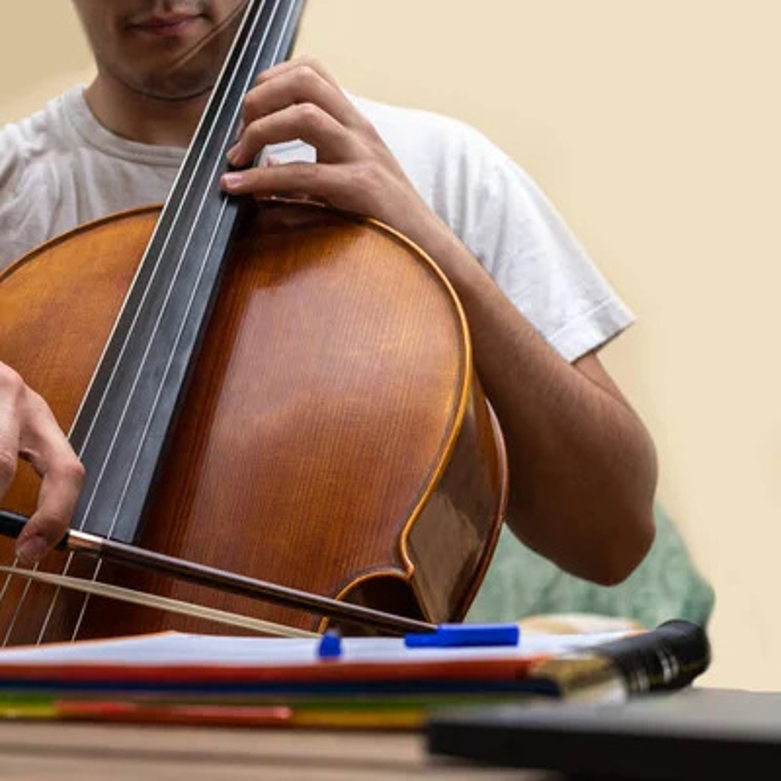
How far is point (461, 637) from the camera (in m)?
1.307
